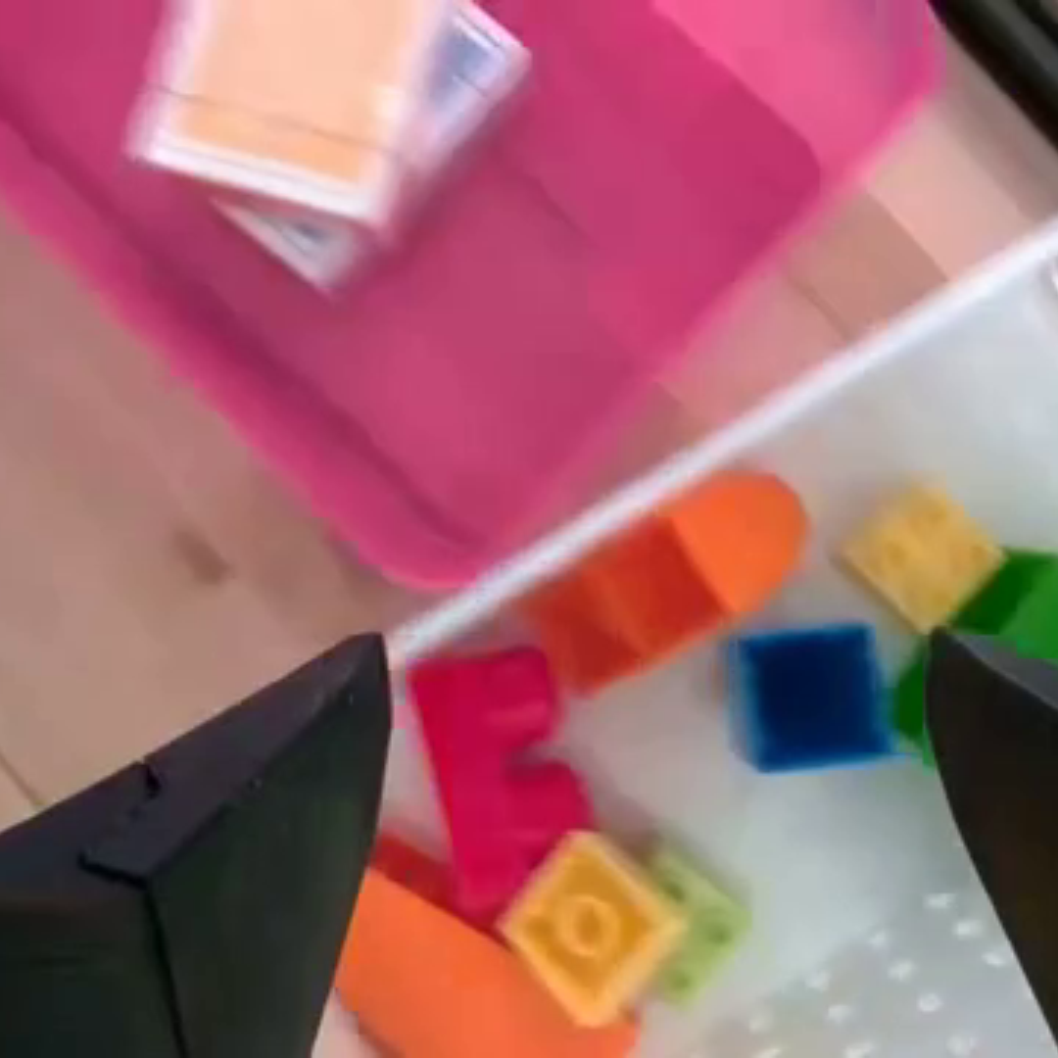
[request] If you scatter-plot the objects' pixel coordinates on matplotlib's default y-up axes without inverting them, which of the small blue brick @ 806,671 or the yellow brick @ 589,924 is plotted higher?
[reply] the yellow brick
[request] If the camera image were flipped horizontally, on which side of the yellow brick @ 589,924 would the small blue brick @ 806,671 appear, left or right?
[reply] left
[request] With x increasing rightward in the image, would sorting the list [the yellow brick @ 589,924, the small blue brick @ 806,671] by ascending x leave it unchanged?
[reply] yes
